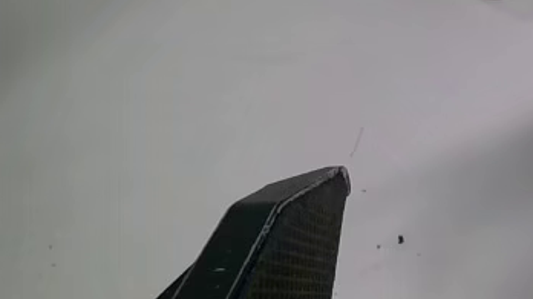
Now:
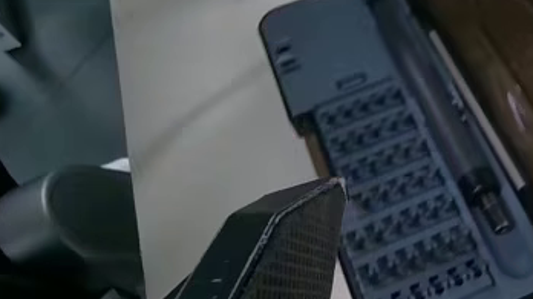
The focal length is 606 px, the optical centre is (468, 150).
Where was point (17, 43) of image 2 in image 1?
out of view
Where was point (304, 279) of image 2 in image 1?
on the gripper
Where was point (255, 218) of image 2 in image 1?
on the gripper
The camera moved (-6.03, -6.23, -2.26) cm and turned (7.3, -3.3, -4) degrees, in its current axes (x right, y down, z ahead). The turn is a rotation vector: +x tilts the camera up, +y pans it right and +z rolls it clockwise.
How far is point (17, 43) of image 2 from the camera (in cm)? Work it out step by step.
In image 1: out of view, so can't triangulate
Depth by eye ≈ 114.7 cm
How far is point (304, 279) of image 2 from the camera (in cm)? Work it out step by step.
In image 1: it moves with the camera, so can't triangulate
Depth by eye ≈ 8.2 cm
